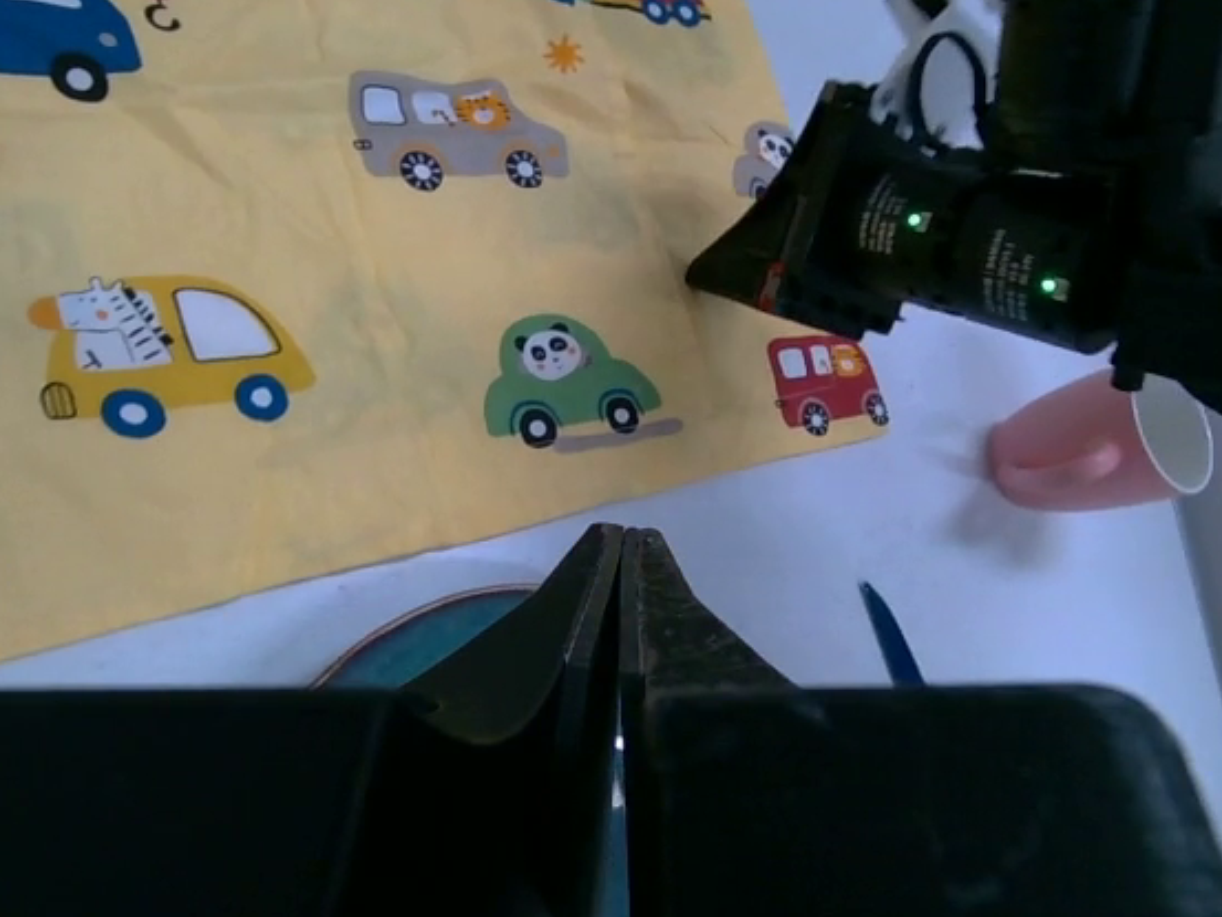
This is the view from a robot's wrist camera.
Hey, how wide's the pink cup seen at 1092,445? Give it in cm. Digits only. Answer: 7.6
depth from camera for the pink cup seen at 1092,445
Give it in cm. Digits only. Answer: 47.5
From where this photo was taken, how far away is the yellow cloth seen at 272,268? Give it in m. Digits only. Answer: 0.331
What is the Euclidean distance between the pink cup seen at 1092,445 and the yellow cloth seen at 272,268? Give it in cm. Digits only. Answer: 42.1
